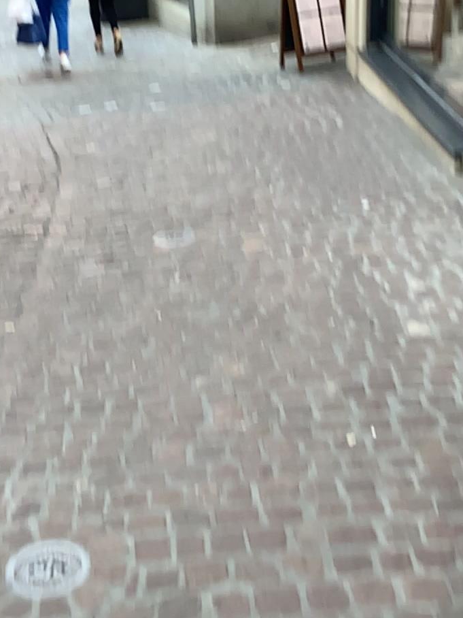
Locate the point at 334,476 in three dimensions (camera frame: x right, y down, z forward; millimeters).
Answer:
(276, 446, 2974)

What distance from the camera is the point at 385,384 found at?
350 cm

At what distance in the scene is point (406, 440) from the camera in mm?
3144

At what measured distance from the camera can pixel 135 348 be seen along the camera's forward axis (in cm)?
386

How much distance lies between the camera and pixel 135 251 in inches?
193

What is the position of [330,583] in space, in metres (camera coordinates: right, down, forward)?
(0.22, 0.62, 2.54)

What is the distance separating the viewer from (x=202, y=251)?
4.86 meters

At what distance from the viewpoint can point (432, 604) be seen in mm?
2454

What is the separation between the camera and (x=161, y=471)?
304 centimetres

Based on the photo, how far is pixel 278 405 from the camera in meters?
3.39

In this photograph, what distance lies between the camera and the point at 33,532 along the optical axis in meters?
2.78
